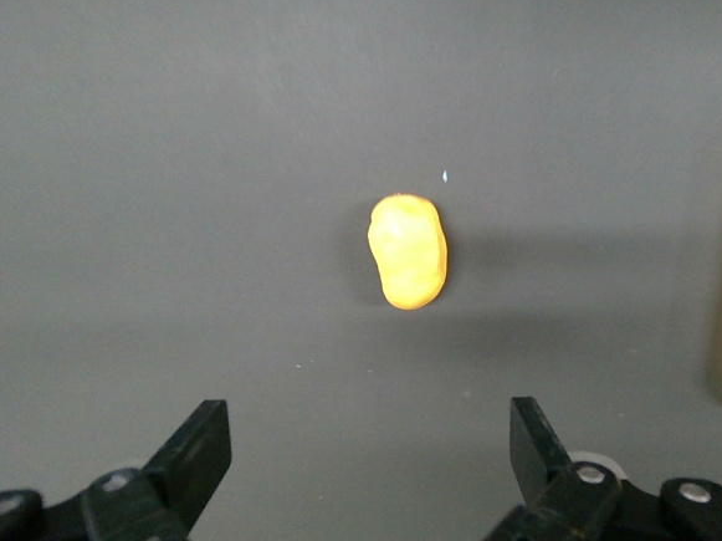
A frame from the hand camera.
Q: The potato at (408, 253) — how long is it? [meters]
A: 0.094 m
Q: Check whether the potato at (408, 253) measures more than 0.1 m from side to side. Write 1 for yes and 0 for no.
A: 0
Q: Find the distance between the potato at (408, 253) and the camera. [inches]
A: 14.8 in
